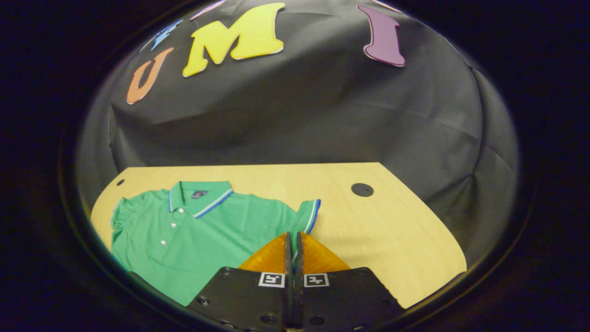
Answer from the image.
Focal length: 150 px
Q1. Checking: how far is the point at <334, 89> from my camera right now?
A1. 0.324 m.

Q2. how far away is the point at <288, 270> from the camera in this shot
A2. 0.073 m.

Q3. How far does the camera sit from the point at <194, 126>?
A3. 0.376 m.

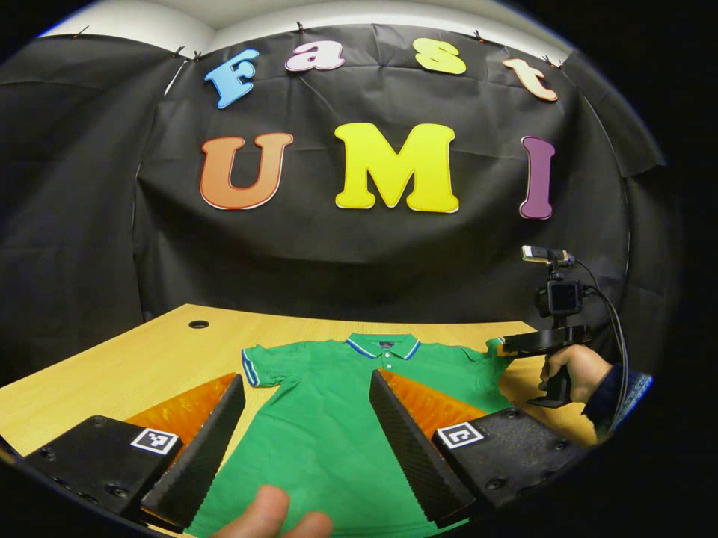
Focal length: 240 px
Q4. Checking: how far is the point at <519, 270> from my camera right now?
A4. 0.634 m.

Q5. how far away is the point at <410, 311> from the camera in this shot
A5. 0.655 m.

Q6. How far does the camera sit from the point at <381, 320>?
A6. 0.659 m.

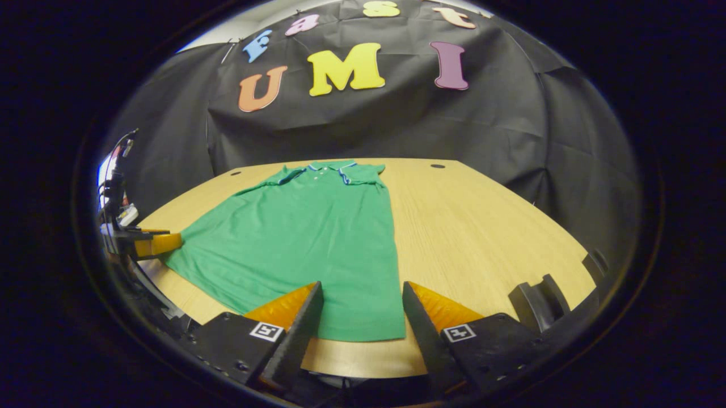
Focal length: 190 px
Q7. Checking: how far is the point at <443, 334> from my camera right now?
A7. 0.063 m.

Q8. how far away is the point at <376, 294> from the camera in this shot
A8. 0.149 m.

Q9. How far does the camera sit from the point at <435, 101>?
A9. 0.587 m.

